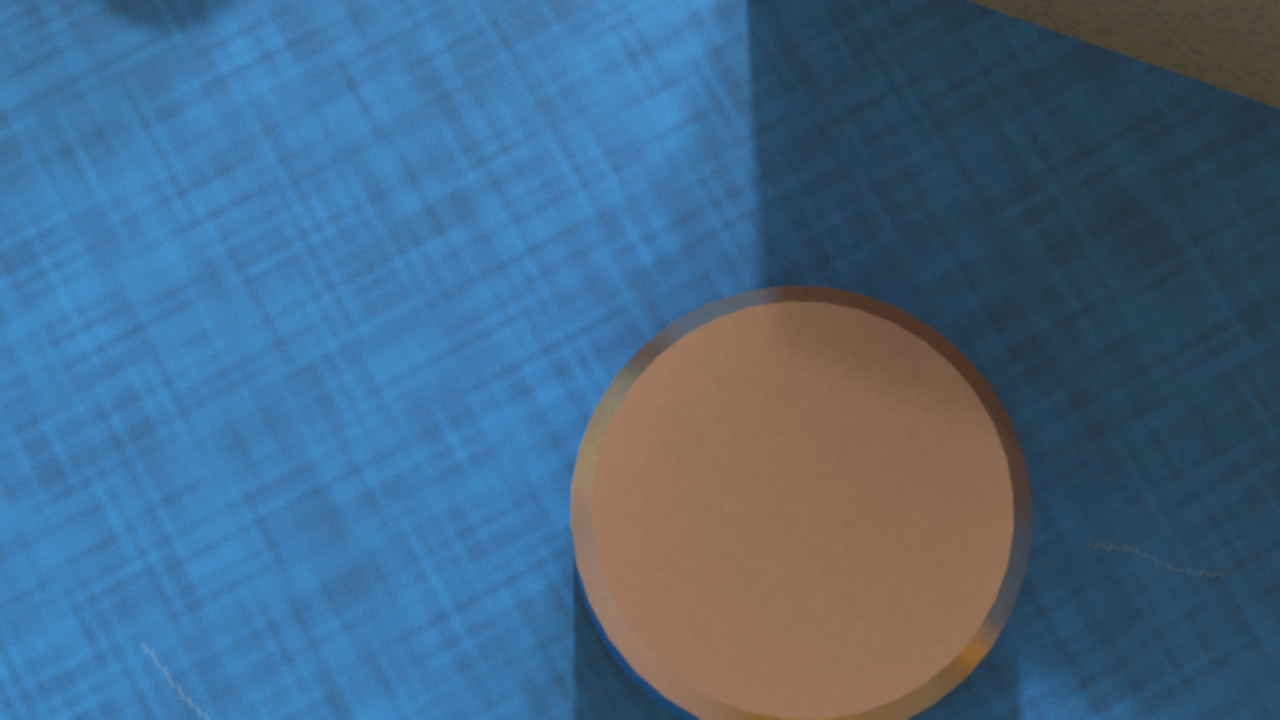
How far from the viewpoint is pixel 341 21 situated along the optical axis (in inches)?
18.92

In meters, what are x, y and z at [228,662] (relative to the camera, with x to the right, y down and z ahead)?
(-0.080, 0.059, 0.453)

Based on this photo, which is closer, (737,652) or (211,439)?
(737,652)

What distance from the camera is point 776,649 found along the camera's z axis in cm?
41.9

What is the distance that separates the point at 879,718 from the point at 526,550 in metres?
0.08

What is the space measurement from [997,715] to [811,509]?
0.206 feet

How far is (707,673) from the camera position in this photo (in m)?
0.42

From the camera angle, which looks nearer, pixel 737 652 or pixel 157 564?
pixel 737 652

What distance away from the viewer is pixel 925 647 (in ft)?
1.38

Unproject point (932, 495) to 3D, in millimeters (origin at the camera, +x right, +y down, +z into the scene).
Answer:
(53, 25, 425)

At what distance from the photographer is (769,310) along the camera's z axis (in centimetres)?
43.2

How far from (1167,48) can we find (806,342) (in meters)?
0.10

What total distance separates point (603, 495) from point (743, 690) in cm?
4.3

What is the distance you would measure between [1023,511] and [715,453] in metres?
0.06

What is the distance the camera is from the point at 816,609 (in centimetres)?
42.1

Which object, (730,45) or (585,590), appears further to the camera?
(730,45)

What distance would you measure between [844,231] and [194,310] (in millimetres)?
132

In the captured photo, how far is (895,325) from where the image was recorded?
1.417 ft

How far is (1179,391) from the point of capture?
1.528 feet

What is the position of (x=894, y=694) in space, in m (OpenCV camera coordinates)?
(0.046, 0.060, 0.418)

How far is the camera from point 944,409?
42.9cm
